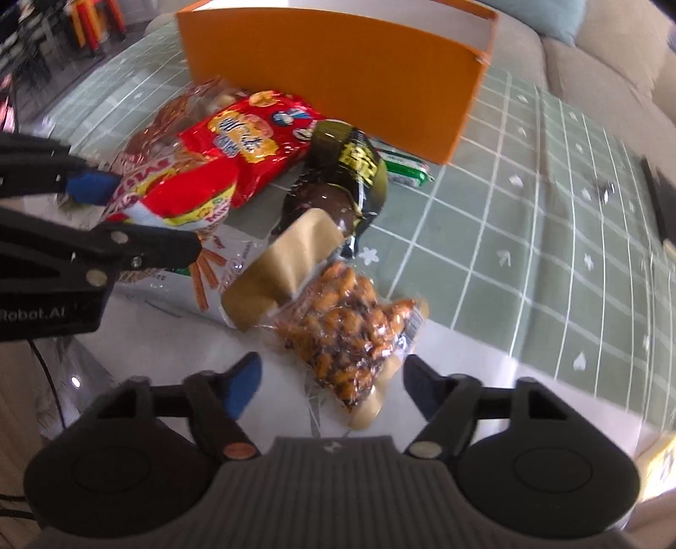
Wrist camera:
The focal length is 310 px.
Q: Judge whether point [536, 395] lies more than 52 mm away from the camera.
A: yes
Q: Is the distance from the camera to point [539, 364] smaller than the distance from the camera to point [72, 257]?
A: no
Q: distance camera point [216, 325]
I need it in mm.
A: 192
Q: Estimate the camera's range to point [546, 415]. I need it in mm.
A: 67
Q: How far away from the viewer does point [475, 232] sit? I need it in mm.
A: 227
